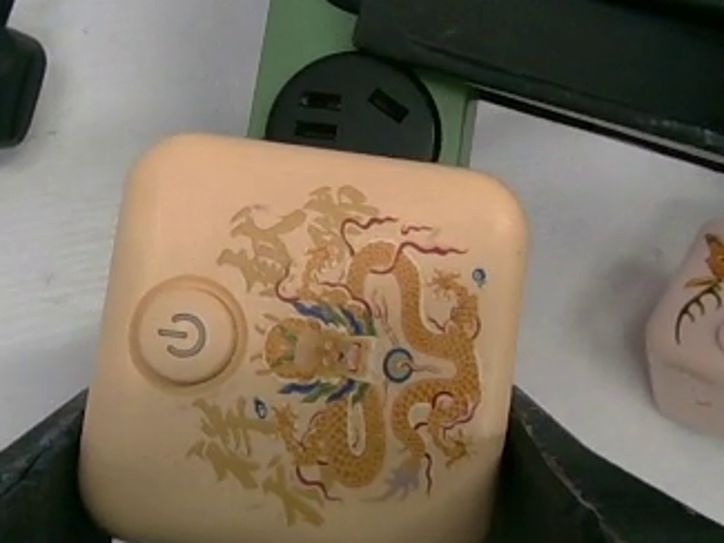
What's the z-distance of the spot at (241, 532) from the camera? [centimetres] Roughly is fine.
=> 11
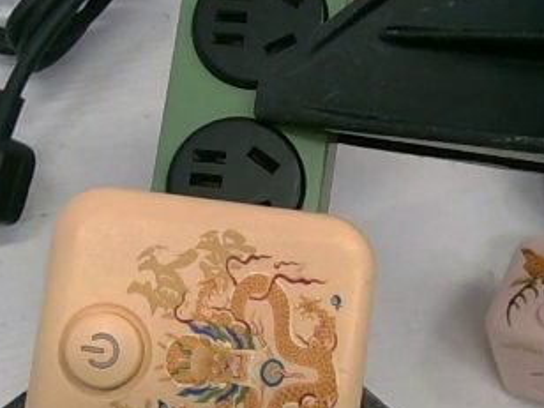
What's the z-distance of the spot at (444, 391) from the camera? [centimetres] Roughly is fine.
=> 32
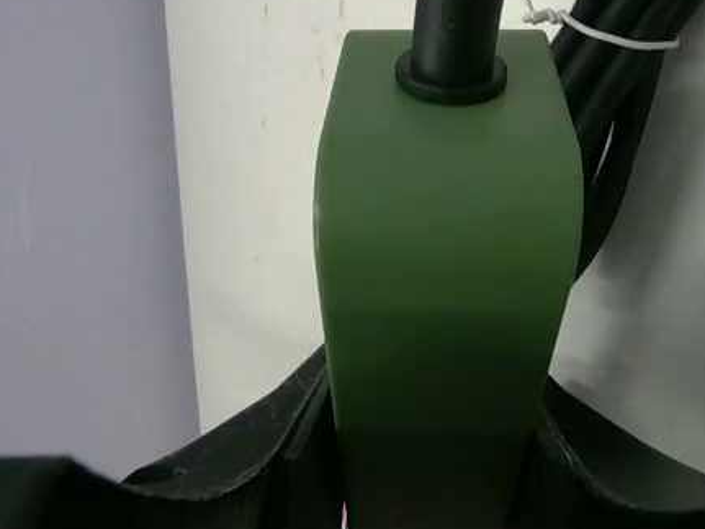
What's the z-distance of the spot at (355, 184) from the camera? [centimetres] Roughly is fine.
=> 8
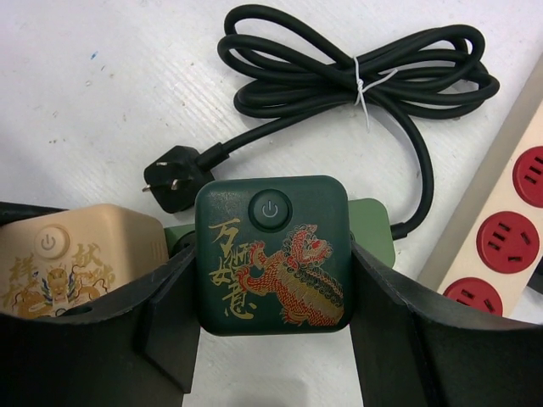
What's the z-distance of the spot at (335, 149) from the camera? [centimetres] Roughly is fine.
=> 22
